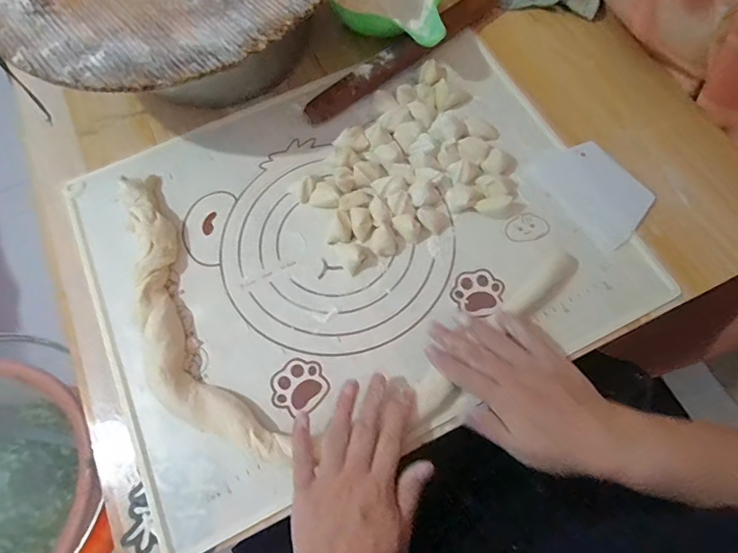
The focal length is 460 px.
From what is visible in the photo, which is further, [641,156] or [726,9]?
[641,156]

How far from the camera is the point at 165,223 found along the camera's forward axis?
0.462 meters

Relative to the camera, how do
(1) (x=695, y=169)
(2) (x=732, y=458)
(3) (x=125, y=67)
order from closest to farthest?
(2) (x=732, y=458) → (3) (x=125, y=67) → (1) (x=695, y=169)

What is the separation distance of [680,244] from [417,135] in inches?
11.22

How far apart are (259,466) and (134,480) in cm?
10.6

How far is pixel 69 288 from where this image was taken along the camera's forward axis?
0.459 meters

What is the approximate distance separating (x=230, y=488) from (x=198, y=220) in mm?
263

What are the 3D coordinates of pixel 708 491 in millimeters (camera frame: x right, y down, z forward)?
(231, 146, 305)

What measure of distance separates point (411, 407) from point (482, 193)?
0.229 metres

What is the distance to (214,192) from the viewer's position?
1.633 feet

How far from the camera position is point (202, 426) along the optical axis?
0.395 m

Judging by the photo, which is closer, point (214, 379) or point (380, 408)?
point (380, 408)

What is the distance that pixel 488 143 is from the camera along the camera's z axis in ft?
1.612

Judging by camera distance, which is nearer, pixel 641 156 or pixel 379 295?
pixel 379 295

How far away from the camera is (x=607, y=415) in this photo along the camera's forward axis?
0.346m

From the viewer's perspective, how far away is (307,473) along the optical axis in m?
0.356

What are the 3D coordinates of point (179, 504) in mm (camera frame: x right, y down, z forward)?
(-156, 188, 381)

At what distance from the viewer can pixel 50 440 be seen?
1.899 feet

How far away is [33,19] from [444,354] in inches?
18.88

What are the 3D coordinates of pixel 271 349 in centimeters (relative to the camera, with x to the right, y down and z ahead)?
(-9.0, 6.8, 42.7)

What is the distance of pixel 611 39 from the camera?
1.738 ft

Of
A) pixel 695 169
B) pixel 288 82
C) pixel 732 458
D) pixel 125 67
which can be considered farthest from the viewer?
pixel 288 82

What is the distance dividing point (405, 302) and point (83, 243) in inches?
13.24
